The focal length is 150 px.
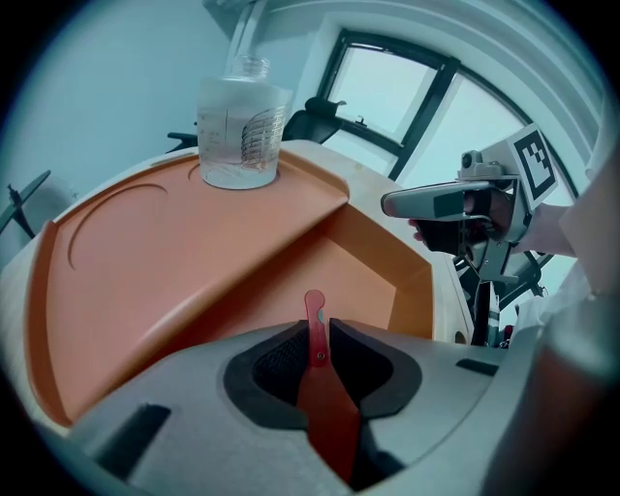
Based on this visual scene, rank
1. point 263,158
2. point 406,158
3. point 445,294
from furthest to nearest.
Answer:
1. point 406,158
2. point 445,294
3. point 263,158

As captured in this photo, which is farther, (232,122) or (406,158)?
(406,158)

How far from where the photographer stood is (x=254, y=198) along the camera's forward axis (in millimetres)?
98

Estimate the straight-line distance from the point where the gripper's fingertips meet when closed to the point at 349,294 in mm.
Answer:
39

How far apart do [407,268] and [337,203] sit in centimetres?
10.4

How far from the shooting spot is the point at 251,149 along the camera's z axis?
8.2 cm

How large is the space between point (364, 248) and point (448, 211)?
9.2 cm

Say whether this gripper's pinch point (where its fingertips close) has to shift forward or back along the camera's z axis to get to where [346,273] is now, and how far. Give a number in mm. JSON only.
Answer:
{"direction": "forward", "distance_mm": 43}

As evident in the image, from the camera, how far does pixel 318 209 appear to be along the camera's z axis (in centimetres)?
11.2

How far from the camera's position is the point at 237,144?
0.076m

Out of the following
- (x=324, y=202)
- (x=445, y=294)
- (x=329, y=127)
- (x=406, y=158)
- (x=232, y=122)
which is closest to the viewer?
(x=232, y=122)

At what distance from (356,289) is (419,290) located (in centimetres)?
6.3

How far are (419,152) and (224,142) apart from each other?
4.496ft

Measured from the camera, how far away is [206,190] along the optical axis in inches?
3.47

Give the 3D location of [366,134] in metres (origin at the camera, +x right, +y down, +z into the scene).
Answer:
(0.431, -0.939, 0.984)

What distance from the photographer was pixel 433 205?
0.108 metres

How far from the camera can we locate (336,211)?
15.6 centimetres

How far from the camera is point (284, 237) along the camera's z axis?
0.276 ft

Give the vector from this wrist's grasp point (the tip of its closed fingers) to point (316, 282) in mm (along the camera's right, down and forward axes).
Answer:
(-6, -21, 26)

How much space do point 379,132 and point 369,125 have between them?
101 millimetres

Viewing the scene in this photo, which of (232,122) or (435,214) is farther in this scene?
(435,214)

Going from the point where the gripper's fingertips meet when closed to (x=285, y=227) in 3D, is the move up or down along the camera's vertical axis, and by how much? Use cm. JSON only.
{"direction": "up", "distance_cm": 6.7}

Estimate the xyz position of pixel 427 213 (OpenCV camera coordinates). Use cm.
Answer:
(10.6, -3.3, 11.5)

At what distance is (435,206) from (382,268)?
87mm

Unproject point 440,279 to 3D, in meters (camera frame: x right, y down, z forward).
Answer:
(0.232, 0.057, 0.218)

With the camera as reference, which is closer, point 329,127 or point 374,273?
point 374,273

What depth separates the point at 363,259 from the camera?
0.168 m
